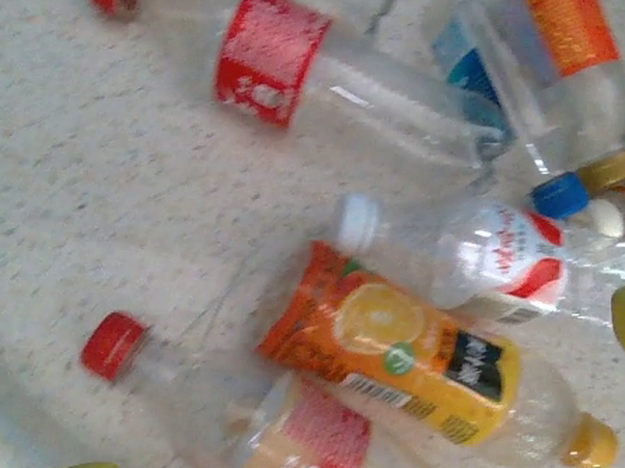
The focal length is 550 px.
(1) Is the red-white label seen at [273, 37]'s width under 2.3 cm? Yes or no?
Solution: No
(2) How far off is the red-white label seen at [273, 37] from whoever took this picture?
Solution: 0.274 m
